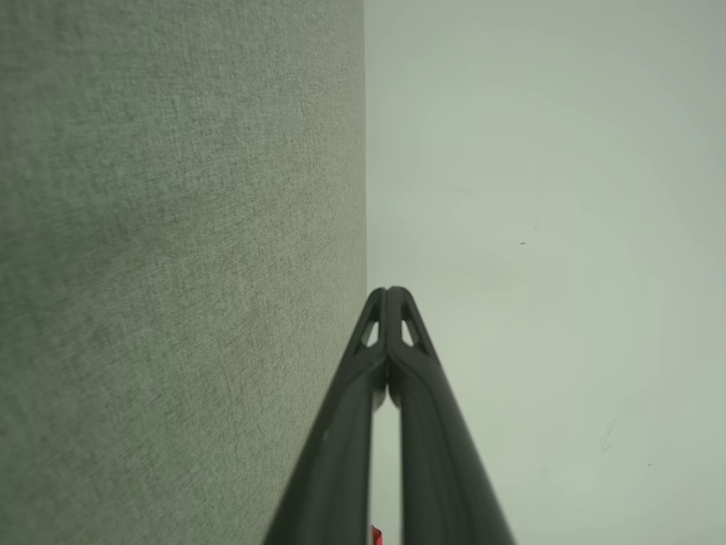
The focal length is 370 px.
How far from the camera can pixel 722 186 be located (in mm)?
295

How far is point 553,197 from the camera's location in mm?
329

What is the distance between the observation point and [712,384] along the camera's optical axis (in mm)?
348

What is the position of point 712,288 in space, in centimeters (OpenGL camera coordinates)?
(32.3, -1.6, -31.7)

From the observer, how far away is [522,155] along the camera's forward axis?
327mm

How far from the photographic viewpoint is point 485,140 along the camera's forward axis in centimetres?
33.6

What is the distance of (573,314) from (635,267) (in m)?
0.072

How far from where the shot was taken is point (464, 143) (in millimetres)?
344

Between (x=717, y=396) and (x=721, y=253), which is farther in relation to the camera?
(x=717, y=396)

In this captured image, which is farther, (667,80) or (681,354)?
(681,354)

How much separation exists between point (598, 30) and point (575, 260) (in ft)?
0.683

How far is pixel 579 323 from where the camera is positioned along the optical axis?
36.3cm

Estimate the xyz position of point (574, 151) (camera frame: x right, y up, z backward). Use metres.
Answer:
(0.187, 0.107, -0.314)

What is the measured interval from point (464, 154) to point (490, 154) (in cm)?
2.4

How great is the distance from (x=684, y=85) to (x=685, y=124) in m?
0.032

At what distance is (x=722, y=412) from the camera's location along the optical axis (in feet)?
1.177

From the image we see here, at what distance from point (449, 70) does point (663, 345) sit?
1.120ft

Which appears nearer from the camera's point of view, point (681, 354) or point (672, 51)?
point (672, 51)

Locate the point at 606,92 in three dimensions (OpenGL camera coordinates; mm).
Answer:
(211, 156, -301)

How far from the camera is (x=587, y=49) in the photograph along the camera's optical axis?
0.996ft

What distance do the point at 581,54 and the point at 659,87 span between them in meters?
0.072
